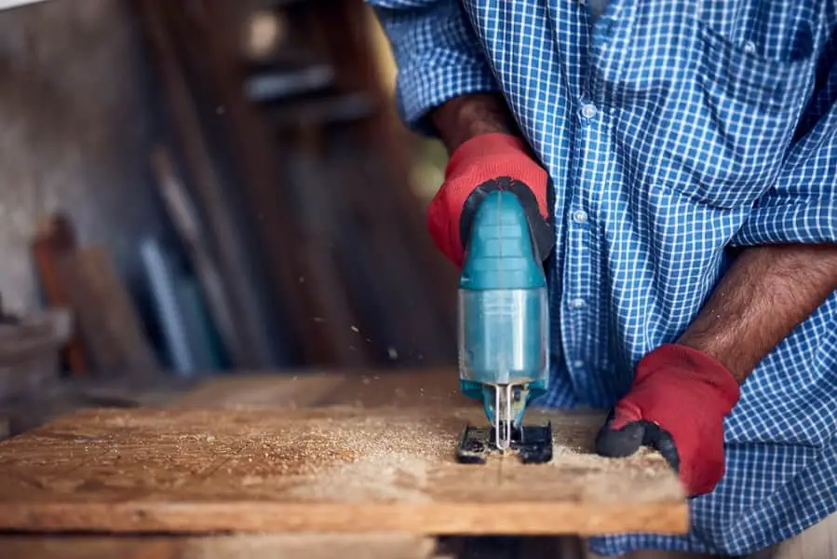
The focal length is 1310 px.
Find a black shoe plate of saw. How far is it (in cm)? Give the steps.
Location: (519, 443)
Endpoints: (456, 448), (551, 443)
Apparent span = sqrt((551 - 456)^2 + (448 - 443)^2) = 95 px
Real span ≈ 8.4 cm
Distance = focal length * real span / apparent span = 1310 * 8.4 / 95 = 115.8 cm
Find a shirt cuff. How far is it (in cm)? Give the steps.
Location: (438, 90)
Endpoints: (398, 106), (490, 70)
Apparent span = sqrt((490 - 398)^2 + (106 - 70)^2) = 99 px
Real span ≈ 10.6 cm
Distance = focal length * real span / apparent span = 1310 * 10.6 / 99 = 140.3 cm
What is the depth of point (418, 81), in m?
1.409
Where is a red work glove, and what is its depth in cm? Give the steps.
Location: (676, 415)
Endpoints: (680, 346), (687, 491)
Apparent span = sqrt((687 - 680)^2 + (491 - 346)^2) = 145 px
Real span ≈ 12.6 cm
Distance = focal length * real span / apparent span = 1310 * 12.6 / 145 = 113.8 cm
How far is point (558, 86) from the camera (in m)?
1.267
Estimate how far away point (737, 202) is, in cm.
123.5
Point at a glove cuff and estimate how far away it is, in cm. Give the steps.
Location: (691, 368)
Endpoints: (646, 355), (739, 387)
Apparent span = sqrt((739 - 646)^2 + (387 - 355)^2) = 98 px
Real span ≈ 8.8 cm
Distance = focal length * real span / apparent span = 1310 * 8.8 / 98 = 117.6 cm
